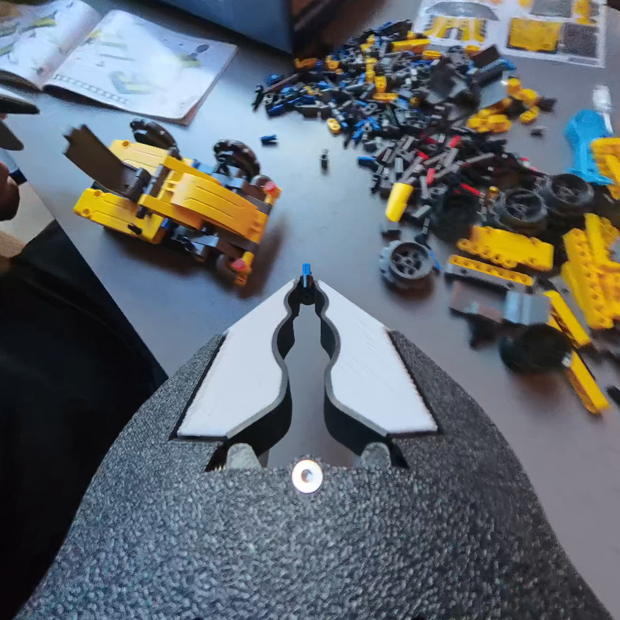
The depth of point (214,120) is 26.3 centimeters.
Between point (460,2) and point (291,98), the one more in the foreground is point (291,98).
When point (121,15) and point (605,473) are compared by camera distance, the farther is point (121,15).
